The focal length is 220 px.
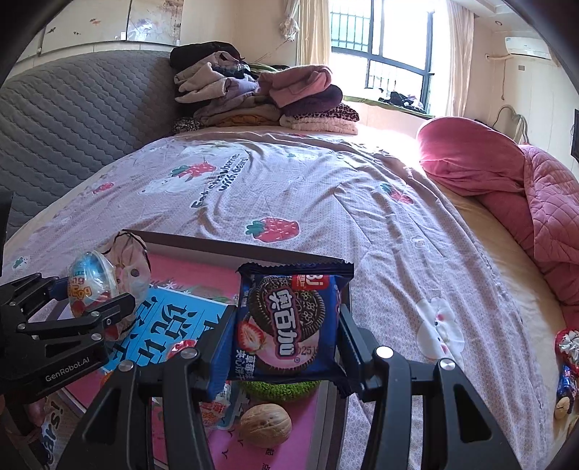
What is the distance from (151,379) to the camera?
62 millimetres

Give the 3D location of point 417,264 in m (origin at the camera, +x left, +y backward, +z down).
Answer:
(-0.173, -0.259, 0.015)

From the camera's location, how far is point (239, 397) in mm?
139

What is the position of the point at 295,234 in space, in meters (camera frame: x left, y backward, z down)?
(-0.011, -0.303, -0.026)

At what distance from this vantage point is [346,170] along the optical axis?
1.529ft

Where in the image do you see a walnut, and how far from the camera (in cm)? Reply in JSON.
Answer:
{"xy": [266, 425], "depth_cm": 10.3}

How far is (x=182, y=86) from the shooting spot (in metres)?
0.845

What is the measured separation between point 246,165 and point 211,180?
10.3 centimetres

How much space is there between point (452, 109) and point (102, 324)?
3009 mm

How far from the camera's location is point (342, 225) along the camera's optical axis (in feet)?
1.054

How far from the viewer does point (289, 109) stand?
0.873 m

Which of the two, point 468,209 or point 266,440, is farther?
point 468,209

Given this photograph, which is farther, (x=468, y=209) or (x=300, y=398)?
(x=468, y=209)

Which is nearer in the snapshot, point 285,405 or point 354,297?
point 285,405

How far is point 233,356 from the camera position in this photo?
9.3 cm

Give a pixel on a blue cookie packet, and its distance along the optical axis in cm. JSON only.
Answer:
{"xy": [290, 325], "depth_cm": 10.0}

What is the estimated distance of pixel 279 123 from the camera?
0.963m

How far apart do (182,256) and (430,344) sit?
0.291 metres

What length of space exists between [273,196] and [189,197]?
0.154 m
